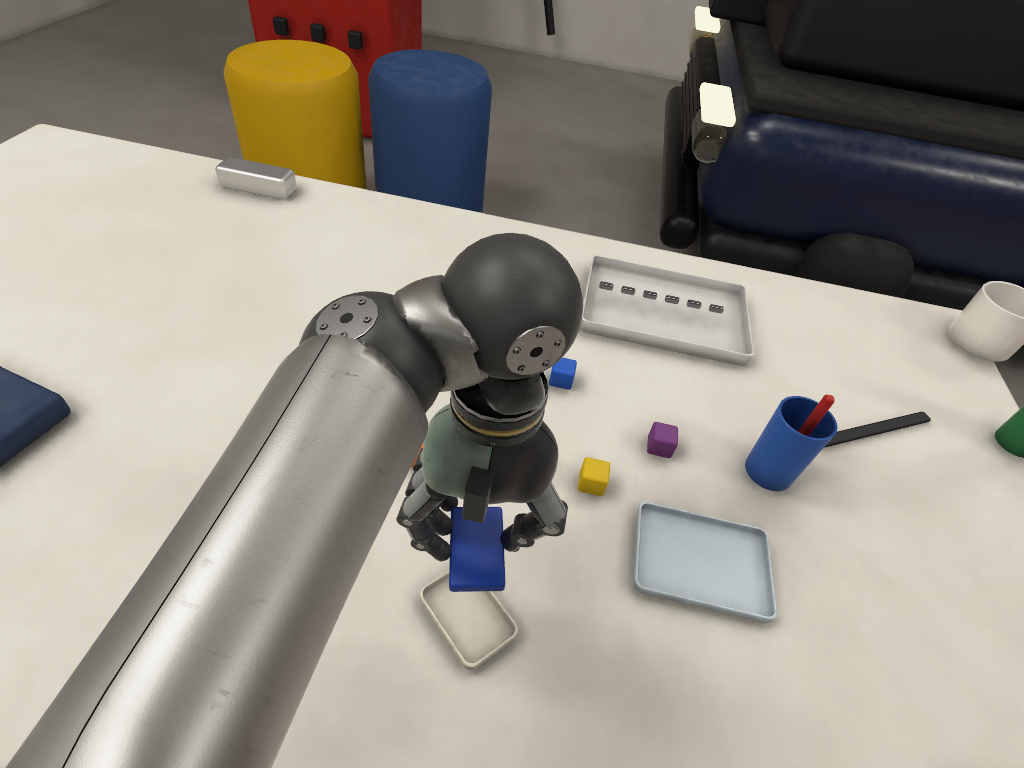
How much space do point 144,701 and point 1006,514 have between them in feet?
3.049

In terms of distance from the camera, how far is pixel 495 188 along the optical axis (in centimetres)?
287.7

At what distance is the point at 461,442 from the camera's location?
1.205ft

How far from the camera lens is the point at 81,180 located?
1.035 metres

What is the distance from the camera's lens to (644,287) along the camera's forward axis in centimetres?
98.8

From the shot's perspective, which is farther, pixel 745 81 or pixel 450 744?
pixel 745 81

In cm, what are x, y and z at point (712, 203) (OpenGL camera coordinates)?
(66.7, 60.1, -196.0)

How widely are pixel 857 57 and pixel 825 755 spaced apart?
202.4 centimetres

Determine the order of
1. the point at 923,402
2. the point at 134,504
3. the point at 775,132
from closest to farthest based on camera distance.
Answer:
the point at 134,504
the point at 923,402
the point at 775,132

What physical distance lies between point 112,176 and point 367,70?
2.095 metres

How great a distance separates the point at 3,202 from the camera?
3.171 ft

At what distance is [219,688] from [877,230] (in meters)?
2.174

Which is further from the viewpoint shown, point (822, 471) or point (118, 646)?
point (822, 471)

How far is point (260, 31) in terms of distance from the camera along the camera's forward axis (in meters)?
2.790

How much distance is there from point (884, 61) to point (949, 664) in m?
1.900

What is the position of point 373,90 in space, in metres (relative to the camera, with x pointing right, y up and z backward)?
(-0.475, 1.007, -2.021)

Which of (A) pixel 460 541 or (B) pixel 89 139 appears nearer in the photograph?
(A) pixel 460 541

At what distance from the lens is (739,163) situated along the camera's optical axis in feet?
5.977

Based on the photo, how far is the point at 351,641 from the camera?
1.820ft

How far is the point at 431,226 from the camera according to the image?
3.452 feet

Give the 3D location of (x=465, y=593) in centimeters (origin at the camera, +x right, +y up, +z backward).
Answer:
(-4.7, -21.2, -59.5)

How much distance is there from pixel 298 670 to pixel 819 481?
0.714m

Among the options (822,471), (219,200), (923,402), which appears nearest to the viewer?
(822,471)
